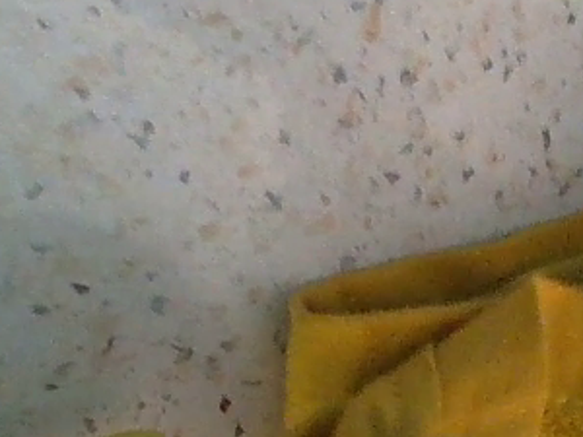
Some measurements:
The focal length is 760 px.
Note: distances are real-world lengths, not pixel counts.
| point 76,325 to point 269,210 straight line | 3.1 cm. |
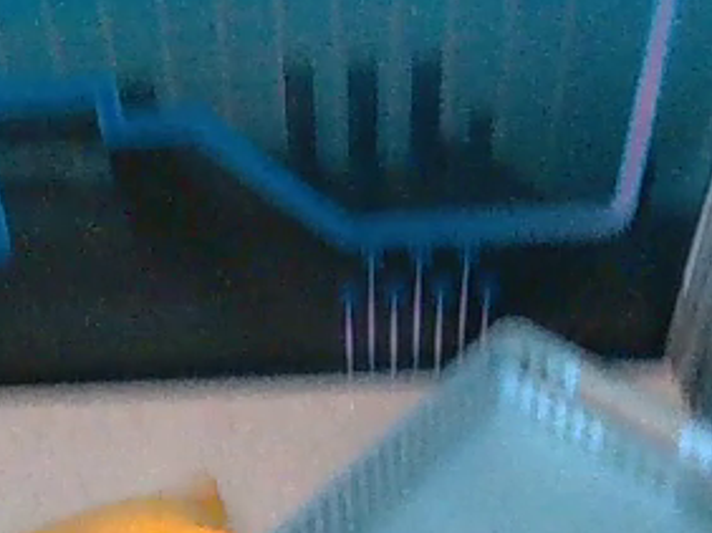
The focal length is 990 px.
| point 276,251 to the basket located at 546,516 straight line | 27.5 cm. |
